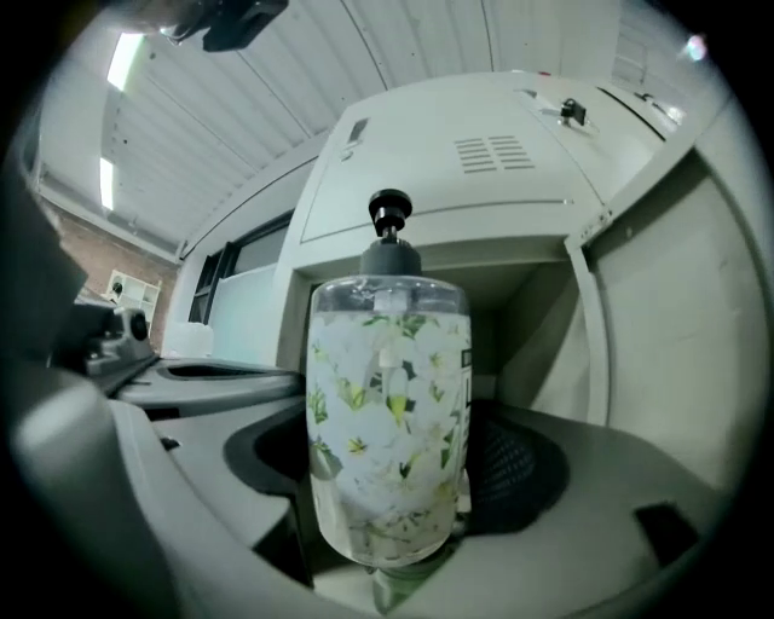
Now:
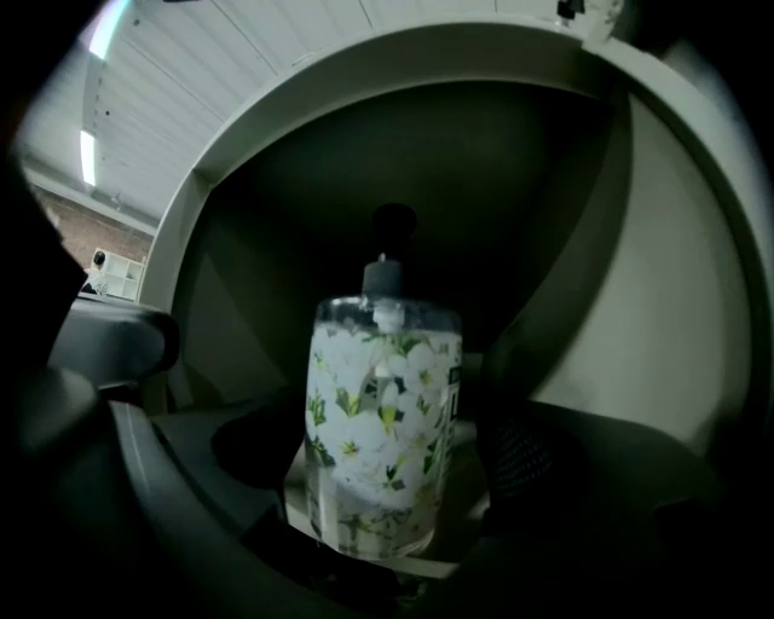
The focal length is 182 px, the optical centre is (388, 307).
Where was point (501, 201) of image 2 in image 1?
[506, 278]
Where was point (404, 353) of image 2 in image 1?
moved
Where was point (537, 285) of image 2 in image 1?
[530, 334]
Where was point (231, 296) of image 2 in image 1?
hidden
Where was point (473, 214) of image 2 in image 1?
[487, 285]
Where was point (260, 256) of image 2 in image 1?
hidden
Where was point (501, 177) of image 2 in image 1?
[507, 269]
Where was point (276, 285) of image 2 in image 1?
hidden
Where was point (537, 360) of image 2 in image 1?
[531, 384]
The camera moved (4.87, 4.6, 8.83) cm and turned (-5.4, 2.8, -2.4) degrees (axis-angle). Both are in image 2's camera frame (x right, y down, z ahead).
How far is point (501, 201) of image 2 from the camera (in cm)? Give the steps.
In image 1: (506, 278)
Lens distortion: too large to triangulate
Depth: about 14.3 cm
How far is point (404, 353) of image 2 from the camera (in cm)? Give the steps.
In image 1: it moved, so can't triangulate
Depth: about 5.9 cm
